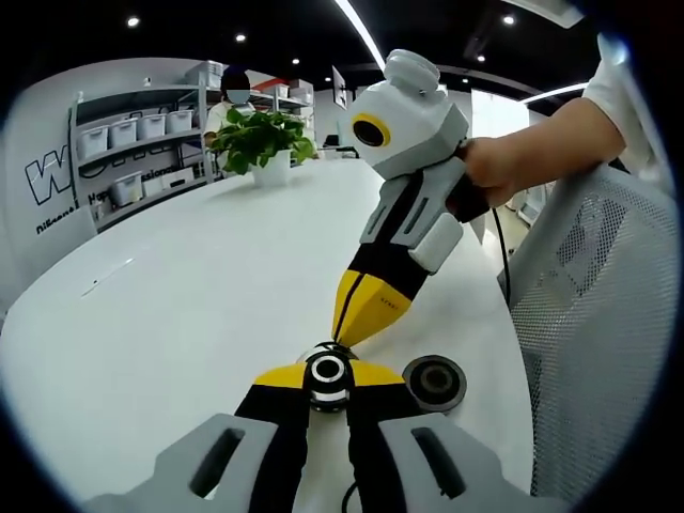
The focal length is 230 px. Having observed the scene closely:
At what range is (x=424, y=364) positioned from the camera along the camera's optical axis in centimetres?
12.1

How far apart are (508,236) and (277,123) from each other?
9.657ft

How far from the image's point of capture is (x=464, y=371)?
0.427 ft

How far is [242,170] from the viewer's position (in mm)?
680

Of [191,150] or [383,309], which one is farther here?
[191,150]

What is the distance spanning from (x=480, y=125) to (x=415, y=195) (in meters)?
6.033

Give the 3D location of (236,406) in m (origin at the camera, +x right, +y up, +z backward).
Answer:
(-0.065, -0.094, -0.113)

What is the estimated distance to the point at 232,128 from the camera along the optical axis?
2.012 ft

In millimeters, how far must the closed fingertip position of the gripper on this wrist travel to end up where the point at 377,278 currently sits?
52

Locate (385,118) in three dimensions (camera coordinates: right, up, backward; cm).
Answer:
(2.9, 8.7, -11.6)

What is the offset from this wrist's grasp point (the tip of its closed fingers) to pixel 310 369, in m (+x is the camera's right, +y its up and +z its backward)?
(-0.019, -0.003, -0.002)

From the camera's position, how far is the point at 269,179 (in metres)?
0.717

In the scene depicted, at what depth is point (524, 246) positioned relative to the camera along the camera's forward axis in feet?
0.667

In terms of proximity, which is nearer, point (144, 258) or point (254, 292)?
point (254, 292)

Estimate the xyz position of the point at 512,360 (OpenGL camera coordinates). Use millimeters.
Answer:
(138, -80, -127)

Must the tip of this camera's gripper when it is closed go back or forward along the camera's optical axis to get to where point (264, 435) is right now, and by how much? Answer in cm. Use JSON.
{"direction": "back", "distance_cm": 6.6}

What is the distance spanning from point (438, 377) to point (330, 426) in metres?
0.069

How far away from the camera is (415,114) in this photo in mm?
106

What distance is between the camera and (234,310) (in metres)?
0.197

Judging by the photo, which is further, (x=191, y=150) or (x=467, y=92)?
(x=467, y=92)

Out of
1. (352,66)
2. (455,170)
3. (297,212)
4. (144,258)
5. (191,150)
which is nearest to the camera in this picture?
(455,170)

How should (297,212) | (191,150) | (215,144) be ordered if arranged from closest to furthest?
(297,212)
(215,144)
(191,150)

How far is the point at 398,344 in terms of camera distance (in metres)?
0.160

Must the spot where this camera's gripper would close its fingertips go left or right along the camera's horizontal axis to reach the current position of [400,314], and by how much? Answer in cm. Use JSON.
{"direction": "right", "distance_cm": 3.2}

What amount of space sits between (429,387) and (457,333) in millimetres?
74

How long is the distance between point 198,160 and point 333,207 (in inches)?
109.11

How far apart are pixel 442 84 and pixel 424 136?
243.13 inches
